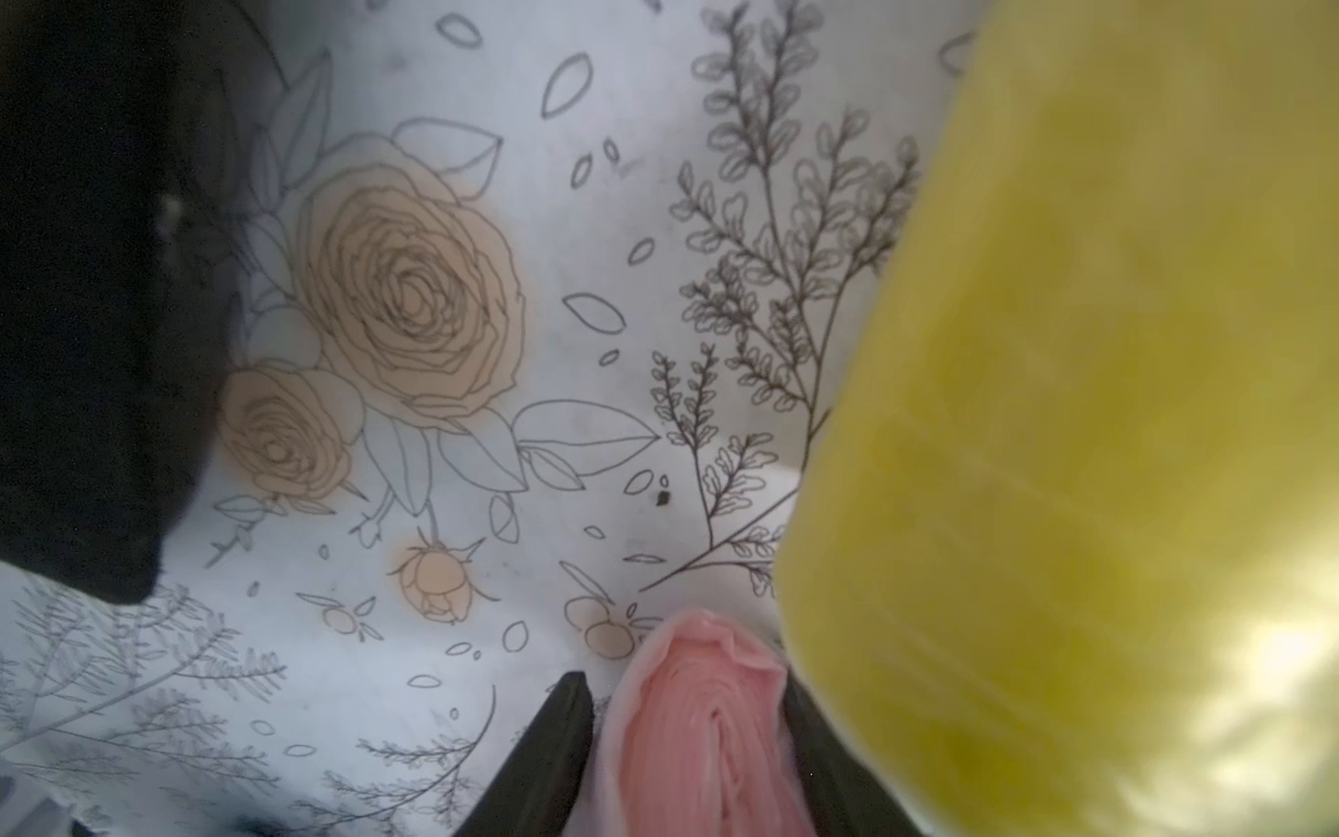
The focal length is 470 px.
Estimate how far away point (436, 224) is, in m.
0.073
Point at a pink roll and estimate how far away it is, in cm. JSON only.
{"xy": [694, 762], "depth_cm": 8.1}
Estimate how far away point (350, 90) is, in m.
0.067
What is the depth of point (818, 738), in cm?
7.3
